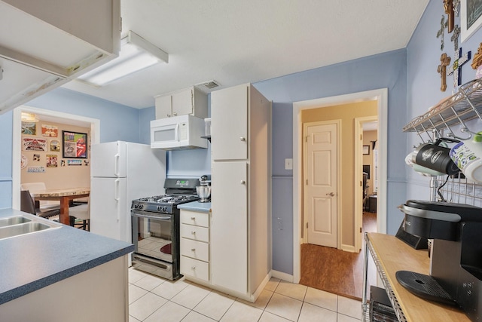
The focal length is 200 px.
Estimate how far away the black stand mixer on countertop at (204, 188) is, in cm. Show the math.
Endpoints: (203, 174), (203, 202)
True size ≈ 34.4 cm
Apparent size = 202 − 174 = 28 px
Depth = focal length × true size ÷ apparent size = 200 × 34.4 ÷ 28 = 245.7 cm
